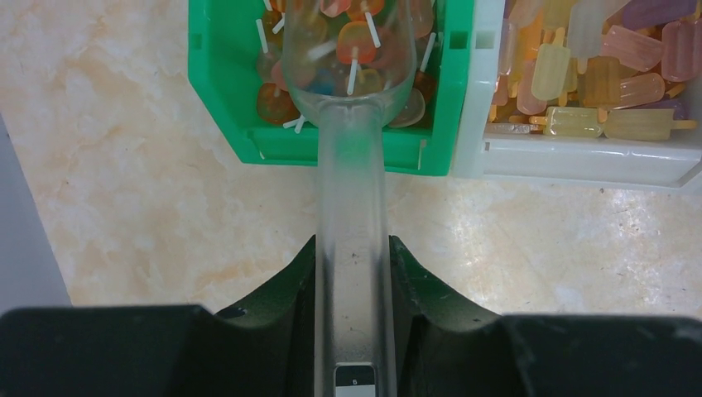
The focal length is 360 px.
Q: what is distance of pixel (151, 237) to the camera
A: 26.9 cm.
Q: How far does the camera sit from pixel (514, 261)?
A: 21.8 cm.
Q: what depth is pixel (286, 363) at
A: 5.7 cm.
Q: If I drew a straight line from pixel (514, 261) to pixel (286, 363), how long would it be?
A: 19.5 cm.
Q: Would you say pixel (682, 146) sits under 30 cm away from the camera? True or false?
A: True.
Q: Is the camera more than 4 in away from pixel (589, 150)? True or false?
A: True.
